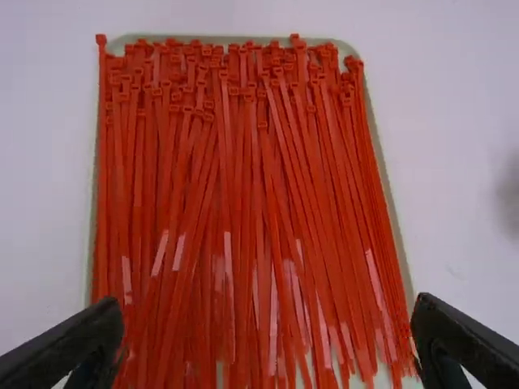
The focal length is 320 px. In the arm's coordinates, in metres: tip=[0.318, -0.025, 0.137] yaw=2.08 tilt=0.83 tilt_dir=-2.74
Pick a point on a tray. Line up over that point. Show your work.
Tray: pixel (340, 42)
Where the gripper would land: (243, 315)
Offset right in the picture ≈ 0.098 m
Offset up in the picture ≈ 0.278 m
Picture right, in the arm's axes = (cos(yaw), sin(yaw)) = (cos(2.08), sin(2.08)) = (-0.487, 0.873)
Picture up, in the arm's axes = (-sin(yaw), cos(yaw)) = (-0.873, -0.487)
Move = offset right × picture right + offset up × picture up = 0.098 × (-0.487, 0.873) + 0.278 × (-0.873, -0.487) = (-0.290, -0.050) m
New position = tip + move = (0.318, -0.025) + (-0.290, -0.050) = (0.028, -0.075) m
Distance to move = √((-0.290)² + (-0.050)²) = 0.294 m
Lined up already (within 0.02 m)? 0.294 ≥ 0.02, so no
